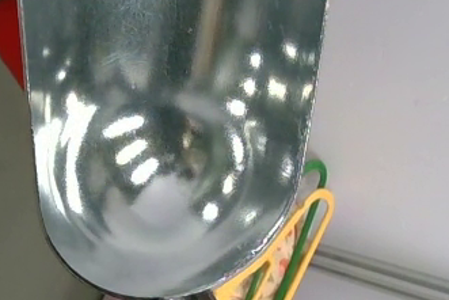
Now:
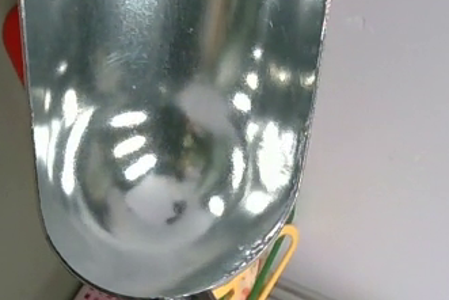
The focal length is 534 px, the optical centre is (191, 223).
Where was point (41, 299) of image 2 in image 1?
[73, 292]
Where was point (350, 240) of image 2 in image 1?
[387, 196]
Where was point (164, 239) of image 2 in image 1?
moved
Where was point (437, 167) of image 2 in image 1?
out of view
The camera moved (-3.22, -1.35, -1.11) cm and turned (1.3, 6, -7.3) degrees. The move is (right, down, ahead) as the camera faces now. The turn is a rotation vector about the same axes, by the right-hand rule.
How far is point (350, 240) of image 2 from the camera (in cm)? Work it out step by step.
Same point in image 1: (387, 196)
Lens distortion: small
With the camera's turn undone = (387, 196) rotated by (-1.3, -6, 7.3) degrees = (327, 230)
Shift in x = 327 - 350 = -23 px
Pixels from centre = 327 - 191 = 136 px
Depth = (focal length * move right - pixels from centre * move ahead) / shift = (534 * (-3.22) - 136 * (-1.11)) / (-23) = (-1719.48 - (-150.96)) / (-23) = -1568.52 / (-23) = 68.2 cm
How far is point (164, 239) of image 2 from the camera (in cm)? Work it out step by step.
Same point in image 1: it moved, so can't triangulate
Depth ~ 11.8 cm
